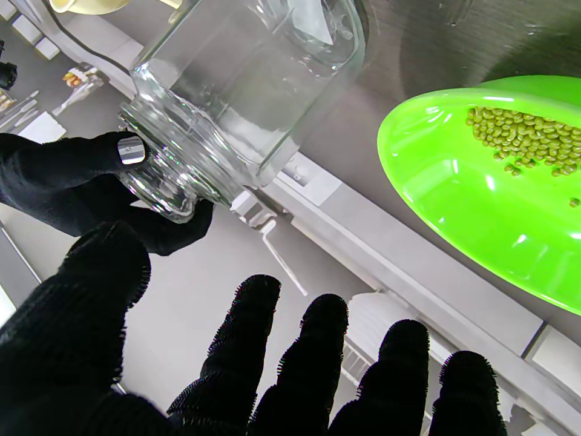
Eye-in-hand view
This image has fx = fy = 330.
If I'm looking through this camera, how far away is pixel (77,170)?
A. 7.6 in
B. 4.7 in
C. 12.3 in
D. 19.9 in

A

Tell me how far into the scene pixel (106,129) sits, measured from the camera.
A. 69.7 in
B. 14.6 in
C. 24.6 in
D. 41.4 in

C

depth of pixel (322,280)
A. 18.3 in
B. 9.5 in

A

Tell me the distance from the viewpoint to pixel (29,18).
A. 52.1 in
B. 87.1 in
C. 31.1 in
D. 145.8 in

C

Where along the depth axis is pixel (472,66), counting from the camera?
A. 7.2 in
B. 15.0 in
C. 10.4 in

A

Distance of pixel (503,195) from the lens?
A. 9.3 in
B. 4.9 in

A

Is distance camera to pixel (443,283) smaller than 9 in?
A. Yes
B. No

B

